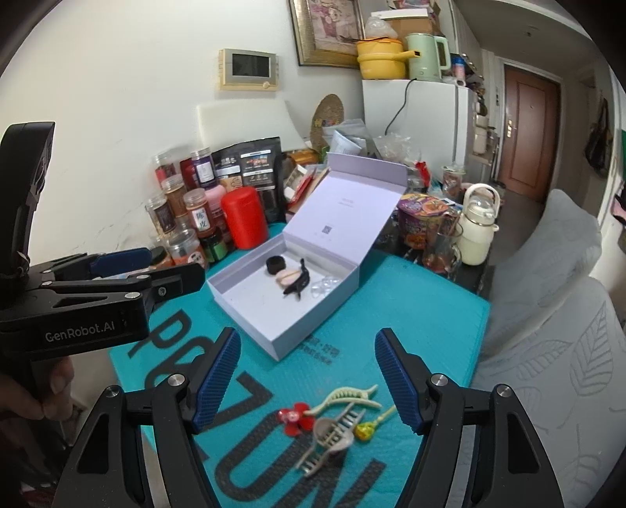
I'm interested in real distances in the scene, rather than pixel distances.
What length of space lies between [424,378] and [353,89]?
1278 mm

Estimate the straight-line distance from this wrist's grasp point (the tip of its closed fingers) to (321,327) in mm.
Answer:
303

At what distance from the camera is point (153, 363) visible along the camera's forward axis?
376mm

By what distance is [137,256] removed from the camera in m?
0.168

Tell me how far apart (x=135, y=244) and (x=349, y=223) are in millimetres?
609

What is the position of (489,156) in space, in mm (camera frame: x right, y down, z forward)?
(1316, -795, 1240)

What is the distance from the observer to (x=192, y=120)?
0.562 meters

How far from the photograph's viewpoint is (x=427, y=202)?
548mm

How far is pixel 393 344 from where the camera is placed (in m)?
0.098

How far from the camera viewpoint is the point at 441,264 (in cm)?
48.2

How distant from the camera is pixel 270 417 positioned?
300mm

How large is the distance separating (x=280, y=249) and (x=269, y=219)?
0.149 meters

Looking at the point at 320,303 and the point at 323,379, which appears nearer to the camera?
the point at 323,379

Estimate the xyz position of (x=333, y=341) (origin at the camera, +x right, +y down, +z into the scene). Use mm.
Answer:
(45, 128, 397)

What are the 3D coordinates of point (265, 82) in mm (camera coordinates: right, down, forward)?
(-145, -633, 643)

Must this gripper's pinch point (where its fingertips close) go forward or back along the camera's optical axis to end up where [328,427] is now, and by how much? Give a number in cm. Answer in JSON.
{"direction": "forward", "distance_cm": 11.4}

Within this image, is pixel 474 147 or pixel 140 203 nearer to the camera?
pixel 140 203

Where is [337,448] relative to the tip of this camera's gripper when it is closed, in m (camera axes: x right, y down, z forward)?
(0.033, 0.171, 0.087)

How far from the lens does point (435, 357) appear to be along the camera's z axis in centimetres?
33.4

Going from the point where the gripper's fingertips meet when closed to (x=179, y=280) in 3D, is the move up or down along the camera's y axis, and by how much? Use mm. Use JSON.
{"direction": "up", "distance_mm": 29}

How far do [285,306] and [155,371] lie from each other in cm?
29.7

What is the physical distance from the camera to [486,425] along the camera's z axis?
55 millimetres

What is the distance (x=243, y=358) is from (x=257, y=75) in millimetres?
833

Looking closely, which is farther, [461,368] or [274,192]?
[274,192]

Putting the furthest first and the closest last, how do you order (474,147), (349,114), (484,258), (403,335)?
(474,147) → (349,114) → (484,258) → (403,335)

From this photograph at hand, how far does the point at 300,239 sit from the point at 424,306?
0.996 ft

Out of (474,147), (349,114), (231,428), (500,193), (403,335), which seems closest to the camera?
(231,428)
